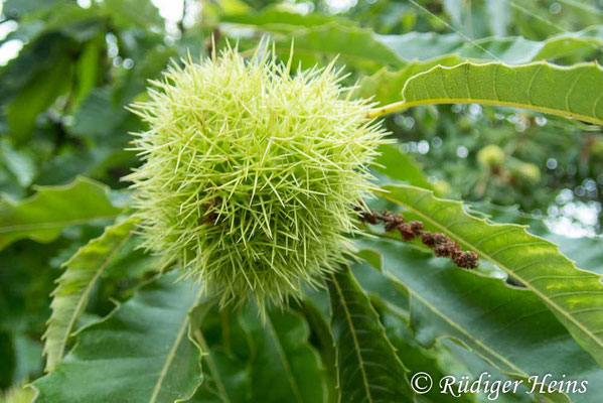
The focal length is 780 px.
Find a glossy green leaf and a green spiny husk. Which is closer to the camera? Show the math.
Glossy green leaf: pixel (80, 288), depth ≈ 22.7 cm
Green spiny husk: pixel (252, 173), depth ≈ 19.1 cm
Depths: 19.1 < 22.7
Answer: green spiny husk
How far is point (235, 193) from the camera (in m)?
0.194
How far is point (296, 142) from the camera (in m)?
0.194
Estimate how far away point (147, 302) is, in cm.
23.5
